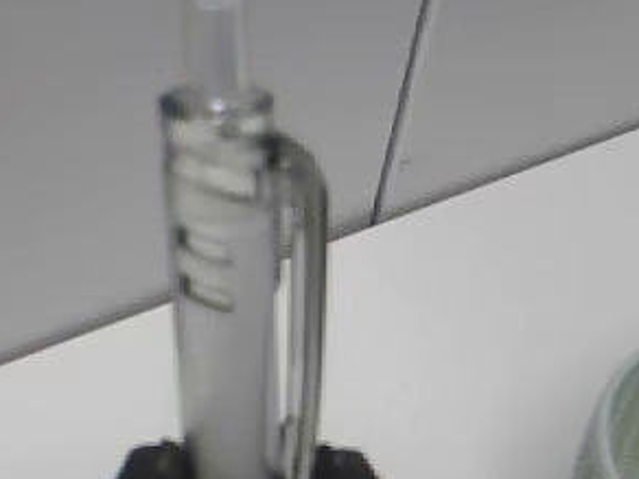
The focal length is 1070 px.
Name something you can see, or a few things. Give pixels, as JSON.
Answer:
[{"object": "clear pen", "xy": [239, 388]}]

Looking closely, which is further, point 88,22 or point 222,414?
point 88,22

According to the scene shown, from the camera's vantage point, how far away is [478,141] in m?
0.379

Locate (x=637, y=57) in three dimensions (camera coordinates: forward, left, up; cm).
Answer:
(39.5, -11.2, 6.5)

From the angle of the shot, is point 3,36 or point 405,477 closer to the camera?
point 3,36

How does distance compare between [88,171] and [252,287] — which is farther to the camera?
[88,171]

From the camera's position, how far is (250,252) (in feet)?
0.344

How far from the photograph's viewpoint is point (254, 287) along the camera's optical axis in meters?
0.107

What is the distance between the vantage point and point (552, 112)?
1.286ft

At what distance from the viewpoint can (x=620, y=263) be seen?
1.235ft

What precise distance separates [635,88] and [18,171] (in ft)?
0.793

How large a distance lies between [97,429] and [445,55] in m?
0.153

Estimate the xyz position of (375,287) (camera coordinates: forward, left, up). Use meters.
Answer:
(0.357, -0.018, -0.016)

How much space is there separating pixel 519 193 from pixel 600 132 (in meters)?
0.051

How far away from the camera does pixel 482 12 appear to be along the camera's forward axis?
12.83 inches

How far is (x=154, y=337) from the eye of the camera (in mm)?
331

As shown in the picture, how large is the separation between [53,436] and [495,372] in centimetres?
13.6

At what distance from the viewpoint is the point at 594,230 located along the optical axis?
38.6 cm
